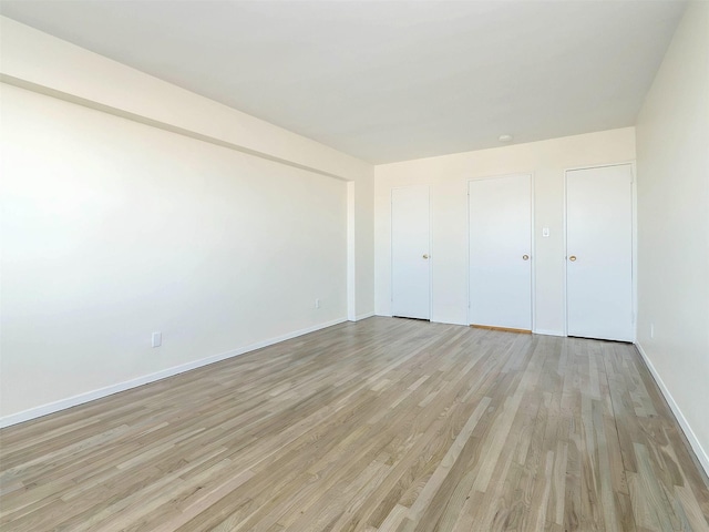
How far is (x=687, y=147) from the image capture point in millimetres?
2020

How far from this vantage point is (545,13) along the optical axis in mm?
2035

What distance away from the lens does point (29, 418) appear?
2312 mm

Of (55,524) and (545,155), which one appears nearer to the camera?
(55,524)

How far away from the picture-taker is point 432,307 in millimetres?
5309

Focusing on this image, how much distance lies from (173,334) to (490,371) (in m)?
2.85

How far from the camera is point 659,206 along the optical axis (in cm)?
279

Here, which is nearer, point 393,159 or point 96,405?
point 96,405

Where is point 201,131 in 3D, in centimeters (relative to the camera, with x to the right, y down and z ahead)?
(-137, -120, 313)

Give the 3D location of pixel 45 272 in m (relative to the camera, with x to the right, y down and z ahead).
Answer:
(-2.09, 0.04, 2.38)

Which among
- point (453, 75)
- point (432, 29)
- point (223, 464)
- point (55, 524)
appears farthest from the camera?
point (453, 75)

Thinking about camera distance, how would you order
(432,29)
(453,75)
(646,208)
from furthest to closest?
1. (646,208)
2. (453,75)
3. (432,29)

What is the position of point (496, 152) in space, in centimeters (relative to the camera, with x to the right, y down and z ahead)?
(192, -153, 474)

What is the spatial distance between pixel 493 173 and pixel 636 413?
3.32m

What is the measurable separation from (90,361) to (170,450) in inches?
46.4

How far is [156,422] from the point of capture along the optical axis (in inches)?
89.7

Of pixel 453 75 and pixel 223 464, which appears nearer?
pixel 223 464

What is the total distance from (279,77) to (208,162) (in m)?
1.13

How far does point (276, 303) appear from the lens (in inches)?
164

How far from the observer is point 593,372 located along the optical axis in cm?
308

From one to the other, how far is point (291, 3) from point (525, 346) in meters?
3.85

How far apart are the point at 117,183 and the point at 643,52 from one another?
12.9 feet

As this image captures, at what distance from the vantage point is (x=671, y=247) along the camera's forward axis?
2402mm
